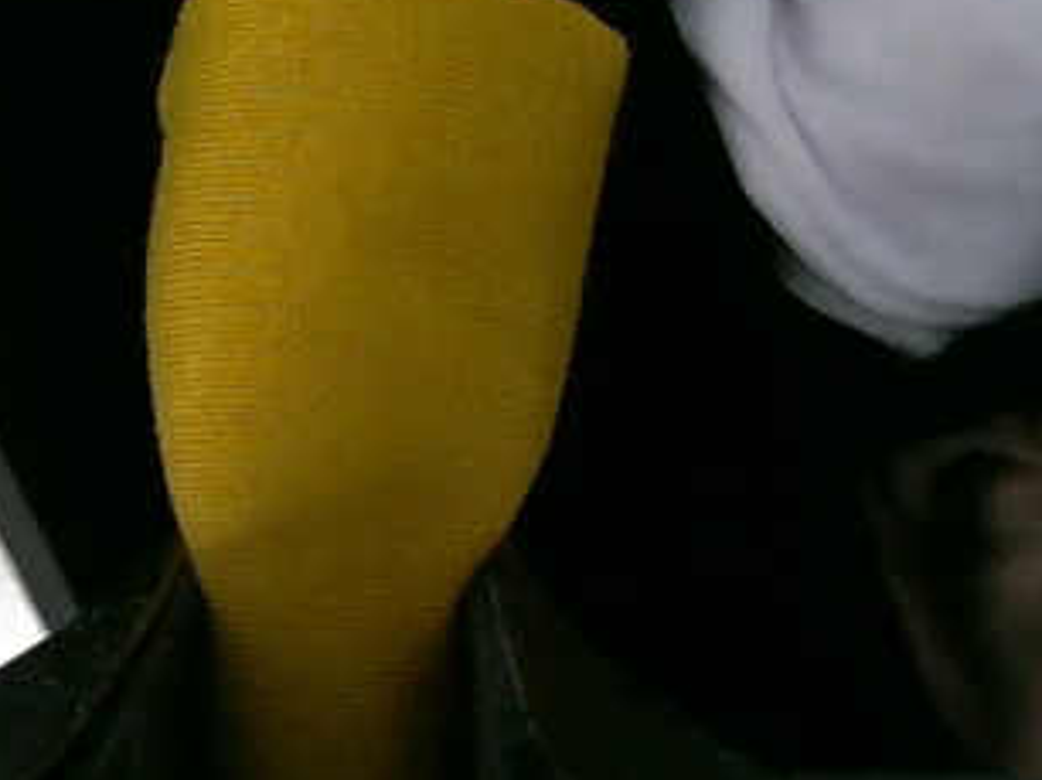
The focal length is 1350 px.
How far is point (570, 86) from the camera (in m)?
0.122
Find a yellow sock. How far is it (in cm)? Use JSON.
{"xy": [383, 120], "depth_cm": 11.6}
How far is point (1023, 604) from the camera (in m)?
0.169
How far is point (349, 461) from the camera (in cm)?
11.7
